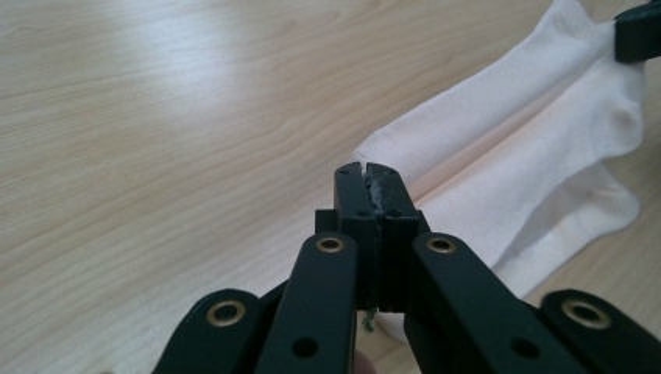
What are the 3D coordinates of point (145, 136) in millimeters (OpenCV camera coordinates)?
(-104, -29, 189)

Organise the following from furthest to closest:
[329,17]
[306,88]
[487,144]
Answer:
[329,17]
[306,88]
[487,144]

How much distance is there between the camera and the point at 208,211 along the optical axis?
169 mm

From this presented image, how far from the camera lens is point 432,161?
14.7cm

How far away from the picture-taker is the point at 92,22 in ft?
0.778

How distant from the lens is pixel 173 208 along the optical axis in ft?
0.549

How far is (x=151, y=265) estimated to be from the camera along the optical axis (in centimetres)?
15.0

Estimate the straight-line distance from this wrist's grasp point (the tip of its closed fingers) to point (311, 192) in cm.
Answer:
7.4

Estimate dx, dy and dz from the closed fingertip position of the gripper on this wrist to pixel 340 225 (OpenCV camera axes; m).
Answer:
(-0.007, 0.002, -0.029)

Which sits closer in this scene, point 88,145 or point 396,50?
point 88,145

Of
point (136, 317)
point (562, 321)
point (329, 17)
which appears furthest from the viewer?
point (329, 17)

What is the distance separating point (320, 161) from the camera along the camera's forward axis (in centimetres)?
19.7

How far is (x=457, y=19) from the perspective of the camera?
0.318 metres

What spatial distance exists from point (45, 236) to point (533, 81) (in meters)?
0.246

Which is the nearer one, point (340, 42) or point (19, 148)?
point (19, 148)

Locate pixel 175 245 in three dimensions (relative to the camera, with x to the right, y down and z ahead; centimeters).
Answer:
(-7.2, 2.7, 15.7)

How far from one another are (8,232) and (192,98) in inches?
4.43

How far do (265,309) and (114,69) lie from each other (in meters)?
0.220

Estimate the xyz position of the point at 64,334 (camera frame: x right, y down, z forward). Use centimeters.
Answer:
(-10.4, 5.7, 13.1)

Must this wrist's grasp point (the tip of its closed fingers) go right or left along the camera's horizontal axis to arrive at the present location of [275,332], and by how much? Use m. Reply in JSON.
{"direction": "left", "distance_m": 0.018}

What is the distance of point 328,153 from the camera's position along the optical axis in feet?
0.662

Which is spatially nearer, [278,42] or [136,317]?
[136,317]

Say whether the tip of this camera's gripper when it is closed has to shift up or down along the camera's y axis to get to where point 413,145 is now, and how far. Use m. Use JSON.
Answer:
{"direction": "up", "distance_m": 0.025}

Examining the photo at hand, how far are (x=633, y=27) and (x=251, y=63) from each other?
221 millimetres

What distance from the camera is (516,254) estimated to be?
181mm

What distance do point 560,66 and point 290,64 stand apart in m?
0.166
